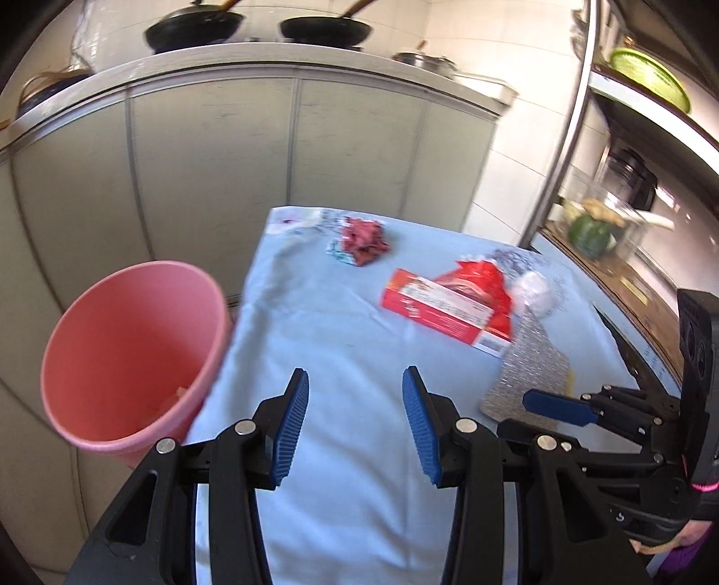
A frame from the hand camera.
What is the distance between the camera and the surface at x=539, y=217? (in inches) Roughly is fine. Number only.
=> 18
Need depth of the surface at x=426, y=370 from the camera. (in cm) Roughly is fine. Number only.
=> 23
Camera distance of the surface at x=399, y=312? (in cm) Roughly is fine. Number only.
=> 27
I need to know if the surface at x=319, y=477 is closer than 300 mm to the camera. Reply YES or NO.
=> YES
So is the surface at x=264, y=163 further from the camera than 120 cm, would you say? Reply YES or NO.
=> NO
